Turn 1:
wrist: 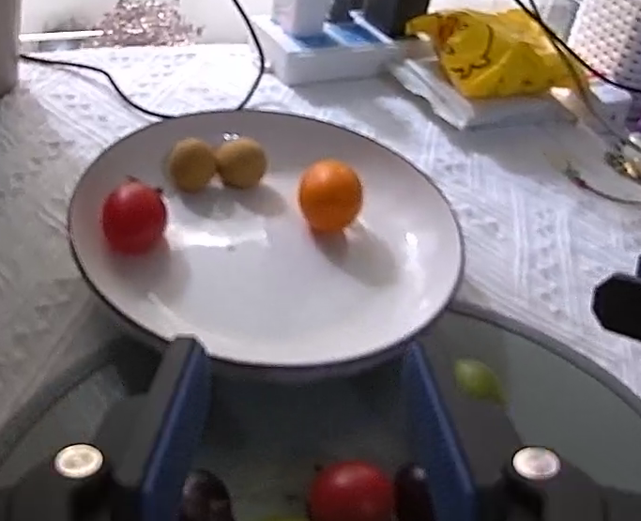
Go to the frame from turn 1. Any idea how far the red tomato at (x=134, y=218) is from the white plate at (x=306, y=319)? 8.5 cm
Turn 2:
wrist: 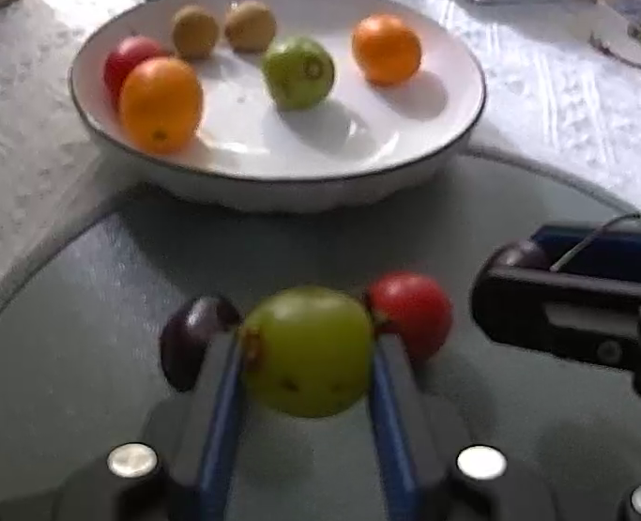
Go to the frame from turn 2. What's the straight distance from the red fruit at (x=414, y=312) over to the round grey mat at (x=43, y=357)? 11.2 cm
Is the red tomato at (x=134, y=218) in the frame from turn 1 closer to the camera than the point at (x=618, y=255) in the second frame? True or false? false
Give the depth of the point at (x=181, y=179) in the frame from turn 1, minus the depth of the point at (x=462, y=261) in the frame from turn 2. 7.7 cm
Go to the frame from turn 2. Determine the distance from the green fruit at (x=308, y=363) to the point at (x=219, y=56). 20.9 cm
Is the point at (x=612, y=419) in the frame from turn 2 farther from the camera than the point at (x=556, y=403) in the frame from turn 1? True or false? false
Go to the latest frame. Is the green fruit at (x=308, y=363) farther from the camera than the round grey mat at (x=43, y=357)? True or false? false
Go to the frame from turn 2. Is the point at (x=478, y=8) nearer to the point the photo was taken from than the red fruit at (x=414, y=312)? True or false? false
